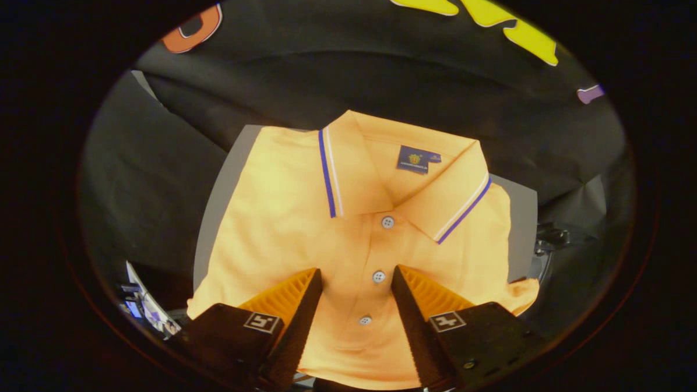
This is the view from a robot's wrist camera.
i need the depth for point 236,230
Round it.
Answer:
about 0.13m
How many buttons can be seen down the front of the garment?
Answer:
Three buttons
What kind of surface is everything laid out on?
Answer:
A black, slightly wrinkled cloth-like sheet lies underneath, with some colourful shapes near its far edge.
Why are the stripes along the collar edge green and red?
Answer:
They aren't; they're blue-purple and white.
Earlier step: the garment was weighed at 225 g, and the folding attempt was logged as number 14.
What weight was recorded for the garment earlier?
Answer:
225 g
